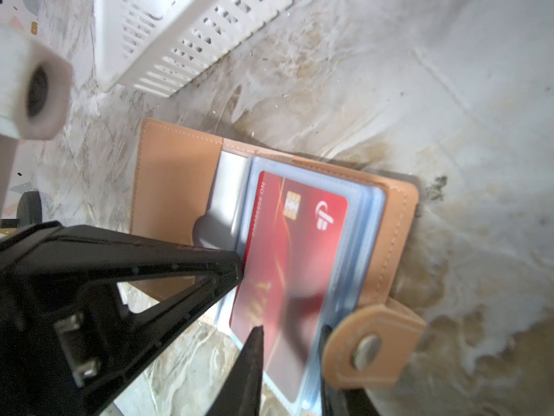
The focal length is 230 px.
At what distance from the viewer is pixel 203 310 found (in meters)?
0.116

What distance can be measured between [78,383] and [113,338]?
1.5cm

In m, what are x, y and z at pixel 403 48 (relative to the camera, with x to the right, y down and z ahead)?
(0.049, -0.058, 0.087)

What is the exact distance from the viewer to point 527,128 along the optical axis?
0.214 ft

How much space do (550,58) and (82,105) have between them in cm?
43.3

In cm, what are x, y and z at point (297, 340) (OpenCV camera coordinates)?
(0.9, 5.2, 9.9)

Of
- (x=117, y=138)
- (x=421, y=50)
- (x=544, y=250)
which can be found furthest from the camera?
(x=117, y=138)

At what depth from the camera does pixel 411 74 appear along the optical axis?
0.278 ft

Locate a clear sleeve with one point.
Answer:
(363, 231)

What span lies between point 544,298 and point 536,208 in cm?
2.4

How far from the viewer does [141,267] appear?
0.100m

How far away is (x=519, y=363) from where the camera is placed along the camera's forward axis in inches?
2.58

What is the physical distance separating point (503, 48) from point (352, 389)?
10.7 cm

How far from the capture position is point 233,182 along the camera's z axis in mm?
127

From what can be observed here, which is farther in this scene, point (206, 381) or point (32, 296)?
point (206, 381)

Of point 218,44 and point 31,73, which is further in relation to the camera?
point 218,44

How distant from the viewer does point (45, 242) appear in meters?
0.092

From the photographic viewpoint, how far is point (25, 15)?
1.744 feet

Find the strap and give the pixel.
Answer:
(369, 345)

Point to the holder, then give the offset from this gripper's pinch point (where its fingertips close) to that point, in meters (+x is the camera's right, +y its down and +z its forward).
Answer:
(172,172), offset (-0.071, -0.071, 0.053)

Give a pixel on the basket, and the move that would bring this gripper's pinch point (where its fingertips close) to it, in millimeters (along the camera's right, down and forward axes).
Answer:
(186, 39), offset (-55, -135, 33)
